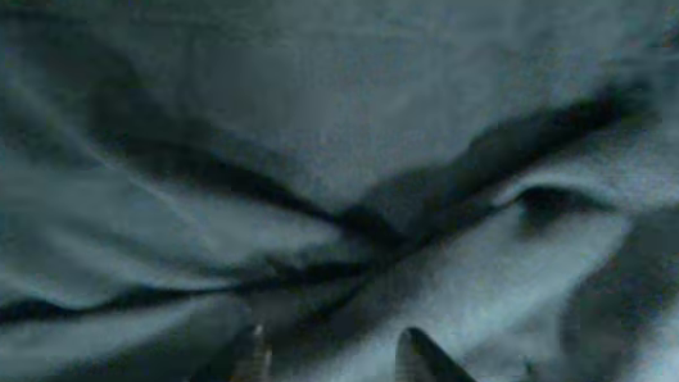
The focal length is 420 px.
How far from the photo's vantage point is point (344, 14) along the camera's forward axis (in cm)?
13.2

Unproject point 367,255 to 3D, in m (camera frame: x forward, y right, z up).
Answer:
(0.144, 0.010, -0.022)

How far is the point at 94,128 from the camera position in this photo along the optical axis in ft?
0.49

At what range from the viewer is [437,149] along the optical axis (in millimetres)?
139

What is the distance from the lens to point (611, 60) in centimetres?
12.6

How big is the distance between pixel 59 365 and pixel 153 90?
0.13 meters

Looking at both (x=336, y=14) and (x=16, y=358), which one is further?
(x=16, y=358)

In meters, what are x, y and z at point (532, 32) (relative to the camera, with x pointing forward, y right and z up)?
(0.127, 0.058, 0.048)

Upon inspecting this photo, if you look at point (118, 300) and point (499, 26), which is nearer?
point (499, 26)

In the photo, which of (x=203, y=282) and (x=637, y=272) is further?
(x=203, y=282)

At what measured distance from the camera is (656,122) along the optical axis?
12.2 cm

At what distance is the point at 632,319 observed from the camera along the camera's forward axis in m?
0.12

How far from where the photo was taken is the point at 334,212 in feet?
0.48

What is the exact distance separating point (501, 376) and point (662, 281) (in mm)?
57

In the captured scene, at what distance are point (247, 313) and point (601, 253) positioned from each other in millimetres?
119

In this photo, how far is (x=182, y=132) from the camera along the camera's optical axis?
14.6 cm

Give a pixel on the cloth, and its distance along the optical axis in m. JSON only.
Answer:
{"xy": [307, 118], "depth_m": 0.141}

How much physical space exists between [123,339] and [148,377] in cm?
2.1
